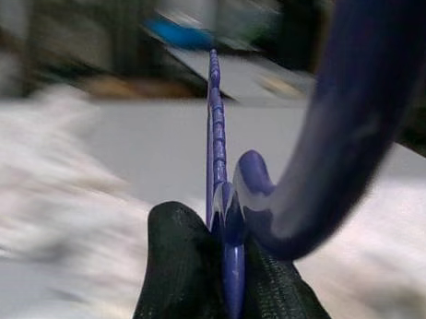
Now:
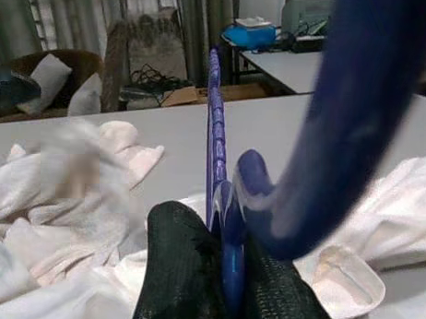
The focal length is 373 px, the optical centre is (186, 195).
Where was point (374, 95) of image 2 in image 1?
on the gripper
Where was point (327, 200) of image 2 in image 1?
on the gripper
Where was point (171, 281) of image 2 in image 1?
on the gripper
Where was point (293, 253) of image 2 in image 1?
on the gripper
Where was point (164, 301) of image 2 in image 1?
on the gripper
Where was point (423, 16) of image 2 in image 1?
on the gripper
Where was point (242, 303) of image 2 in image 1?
on the gripper
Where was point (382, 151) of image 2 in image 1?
on the gripper
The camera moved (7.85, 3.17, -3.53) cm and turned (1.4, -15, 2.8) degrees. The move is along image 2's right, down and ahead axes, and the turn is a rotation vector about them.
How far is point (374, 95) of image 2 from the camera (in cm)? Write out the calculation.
Match in image 1: it moves with the camera, so can't triangulate
Depth ≈ 5.1 cm
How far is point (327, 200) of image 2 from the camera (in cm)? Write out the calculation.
Match in image 1: it moves with the camera, so can't triangulate
Depth ≈ 5.5 cm
